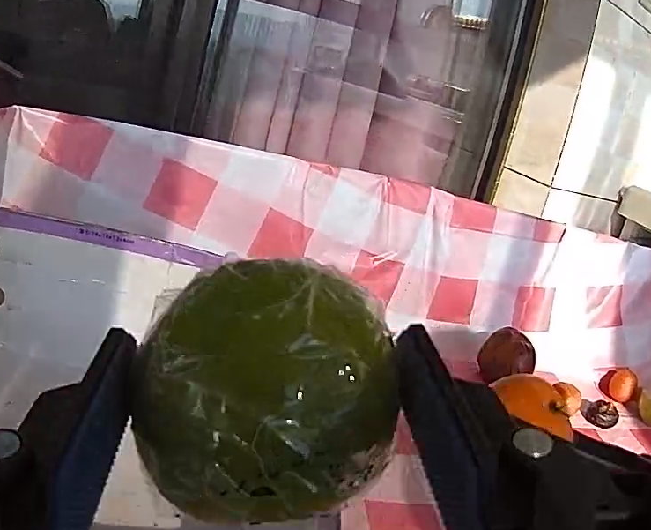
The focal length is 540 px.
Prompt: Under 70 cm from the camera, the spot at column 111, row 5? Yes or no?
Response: Yes

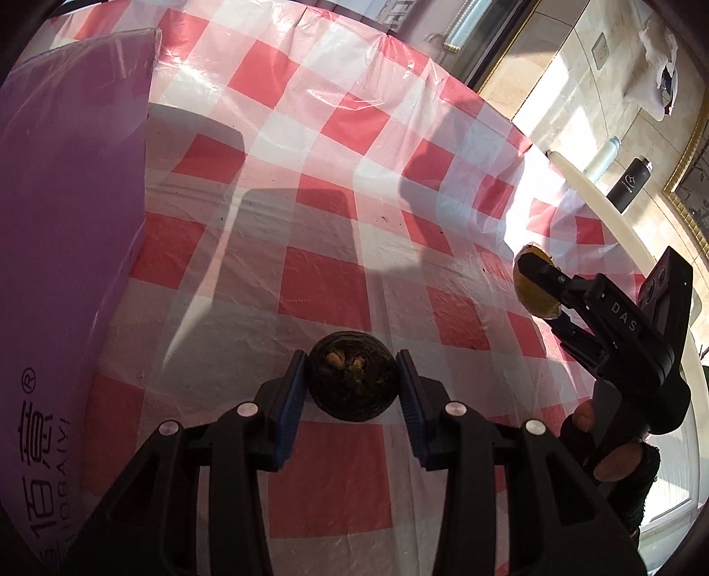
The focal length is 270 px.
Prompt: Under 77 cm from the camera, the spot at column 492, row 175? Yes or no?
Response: Yes

